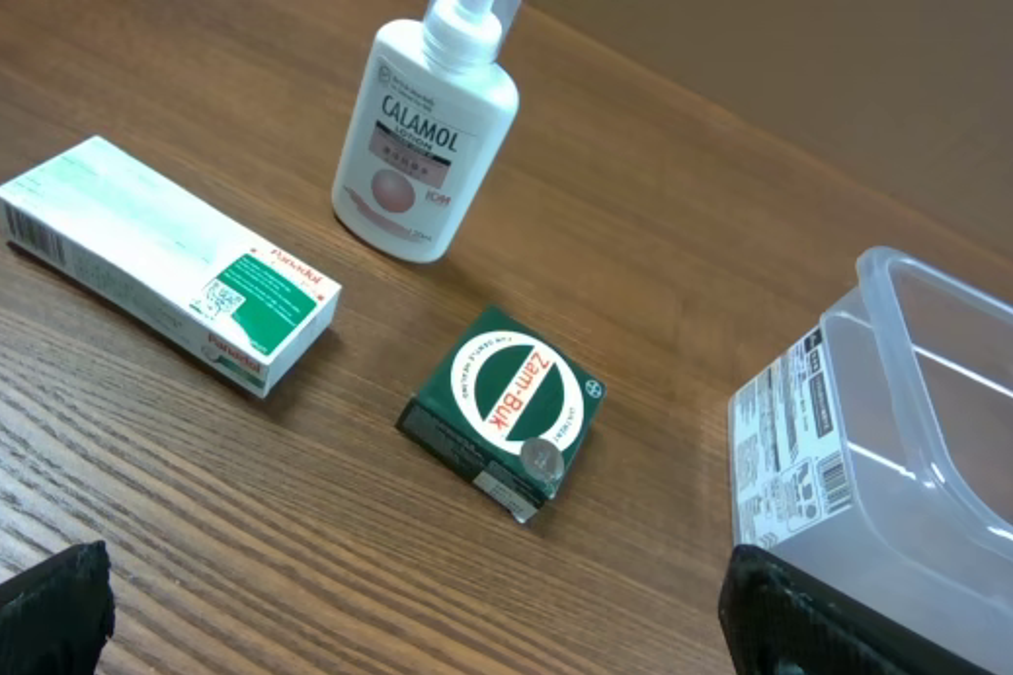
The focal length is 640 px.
**Question:** quick one: in the image, would the green Zam-Buk box at pixel (500, 412) go down or up to get to the Calamol bottle at pixel (440, 96)?
A: down B: up
**Answer:** B: up

**Question:** Does the width of the white-and-green carton at pixel (92, 211) fall short of 9 cm?
A: No B: Yes
**Answer:** B: Yes

**Question:** Compared to the white-and-green carton at pixel (92, 211), is the Calamol bottle at pixel (440, 96) down or up on screen?
A: up B: down
**Answer:** A: up

**Question:** Is the 3.8 cm opening of the gripper too small for the green Zam-Buk box at pixel (500, 412)?
A: Yes B: No
**Answer:** A: Yes

